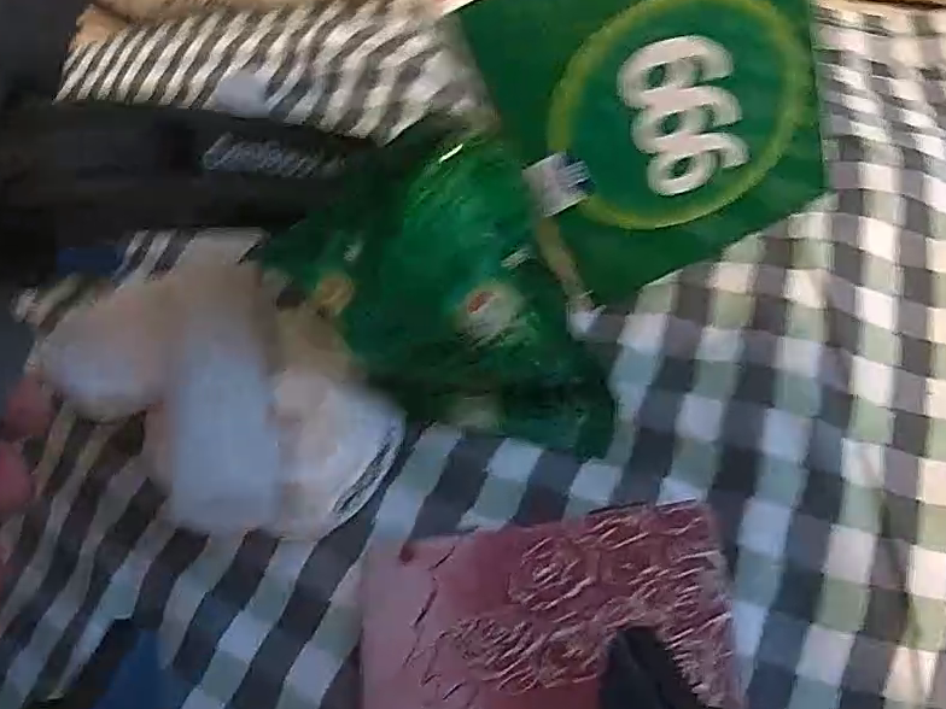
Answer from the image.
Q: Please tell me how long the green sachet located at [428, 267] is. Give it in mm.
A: About 78 millimeters
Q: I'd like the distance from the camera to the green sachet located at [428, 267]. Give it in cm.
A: About 14.3 centimeters
